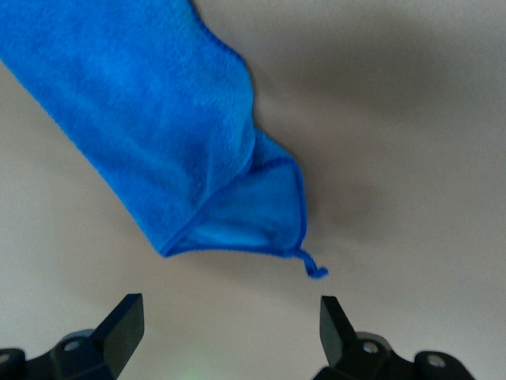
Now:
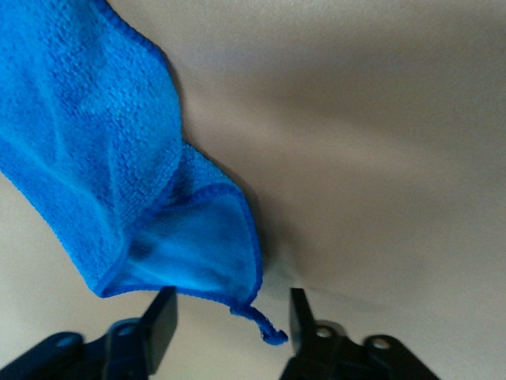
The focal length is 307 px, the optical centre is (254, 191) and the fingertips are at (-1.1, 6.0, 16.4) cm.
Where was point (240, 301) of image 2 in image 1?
[286, 250]
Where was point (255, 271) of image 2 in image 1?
[300, 226]
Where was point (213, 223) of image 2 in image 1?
[268, 189]
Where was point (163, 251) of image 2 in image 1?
[221, 215]
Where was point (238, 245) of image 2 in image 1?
[287, 206]
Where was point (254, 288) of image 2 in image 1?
[299, 238]
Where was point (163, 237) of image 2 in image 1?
[222, 204]
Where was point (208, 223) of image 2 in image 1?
[264, 189]
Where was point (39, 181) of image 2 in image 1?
[118, 160]
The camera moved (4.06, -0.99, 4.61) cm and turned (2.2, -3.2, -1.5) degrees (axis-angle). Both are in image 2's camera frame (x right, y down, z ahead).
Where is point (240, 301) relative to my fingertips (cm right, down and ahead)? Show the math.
Match in image 1: (286, 250)
Lens distortion: small
Without the rotation = (286, 250) rotated by (-2.2, 3.2, 1.5) degrees = (302, 264)
Shift in x = 302 - 240 = 62 px
Pixels from centre = 302 - 254 = 48 px
Depth = (focal length · move right - pixels from centre · move ahead) / shift = (307 · 4.06 - 48 · 4.61) / 62 = (1246.42 - 221.28) / 62 = 1025.14 / 62 = 16.5 cm
Right of the camera = (x - centre x) · depth / focal length = (240 - 254) · 16.5 / 307 = -0.8 cm
Down from the camera = (y - centre y) · depth / focal length = (301 - 191) · 16.5 / 307 = 5.9 cm
Offset = (right, down, depth) - fingertips = (-0.8, 5.9, 16.5) - (-1.1, 6.0, 16.4) = (0.3, -0.1, 0.1) cm
Between the fingers? yes
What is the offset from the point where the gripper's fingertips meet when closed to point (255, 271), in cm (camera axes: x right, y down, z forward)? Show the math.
Match in image 1: (300, 226)
Lens distortion: small
Without the rotation = (300, 226) rotated by (-2.2, 3.2, 1.5) degrees = (317, 240)
Shift in x = 317 - 255 = 62 px
Pixels from centre = 317 - 254 = 63 px
Depth = (focal length · move right - pixels from centre · move ahead) / shift = (307 · 4.06 - 63 · 4.61) / 62 = (1246.42 - 290.43) / 62 = 955.99 / 62 = 15.4 cm
Right of the camera = (x - centre x) · depth / focal length = (255 - 254) · 15.4 / 307 = 0.1 cm
Down from the camera = (y - centre y) · depth / focal length = (271 - 191) · 15.4 / 307 = 4.0 cm
Offset = (right, down, depth) - fingertips = (0.1, 4.0, 15.4) - (-1.1, 6.0, 16.4) = (1.2, -2.0, -1.0) cm
Between the fingers? no
